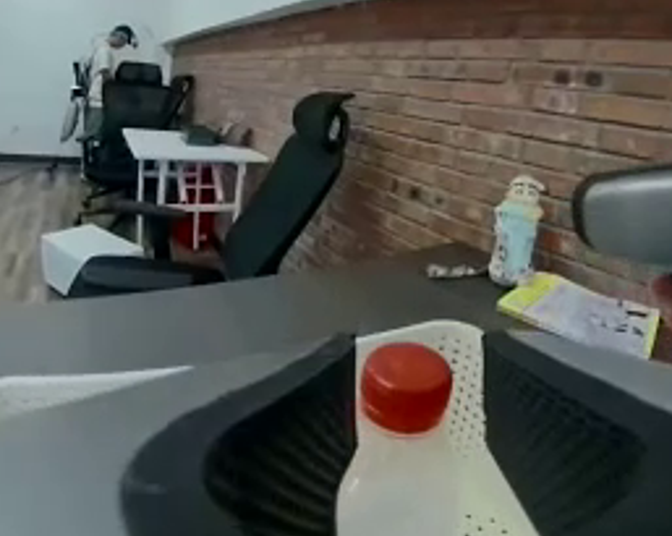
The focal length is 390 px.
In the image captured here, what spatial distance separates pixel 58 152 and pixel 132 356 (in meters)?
4.577

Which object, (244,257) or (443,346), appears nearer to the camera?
(443,346)

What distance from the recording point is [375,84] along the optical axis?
3.882 ft

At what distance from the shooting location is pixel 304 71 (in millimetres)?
1549

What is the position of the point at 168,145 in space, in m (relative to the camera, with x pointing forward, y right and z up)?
(1.897, -0.852, 0.568)

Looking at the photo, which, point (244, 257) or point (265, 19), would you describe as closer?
point (244, 257)

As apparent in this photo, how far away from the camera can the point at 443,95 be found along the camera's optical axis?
958 mm

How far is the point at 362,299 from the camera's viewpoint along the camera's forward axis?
696 millimetres

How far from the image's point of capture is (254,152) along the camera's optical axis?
1.973 meters

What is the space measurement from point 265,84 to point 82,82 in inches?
110.89

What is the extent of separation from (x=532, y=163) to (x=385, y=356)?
797mm

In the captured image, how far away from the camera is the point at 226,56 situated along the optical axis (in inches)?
94.48

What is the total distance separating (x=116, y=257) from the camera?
1.342 meters

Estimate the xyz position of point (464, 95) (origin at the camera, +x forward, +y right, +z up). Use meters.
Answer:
(0.903, 0.322, 0.434)

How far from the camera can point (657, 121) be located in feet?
1.767

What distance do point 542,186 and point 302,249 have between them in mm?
1162

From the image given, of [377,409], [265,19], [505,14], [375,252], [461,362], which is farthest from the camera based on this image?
[265,19]

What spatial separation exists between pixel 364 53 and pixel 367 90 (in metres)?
0.136

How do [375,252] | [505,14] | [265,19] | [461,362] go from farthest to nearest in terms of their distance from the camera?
[265,19] > [375,252] > [505,14] > [461,362]

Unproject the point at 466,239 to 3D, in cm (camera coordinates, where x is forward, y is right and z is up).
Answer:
(98.4, 33.2, 6.5)

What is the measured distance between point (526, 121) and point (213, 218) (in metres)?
2.289

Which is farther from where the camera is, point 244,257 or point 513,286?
point 244,257

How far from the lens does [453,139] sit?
959 millimetres
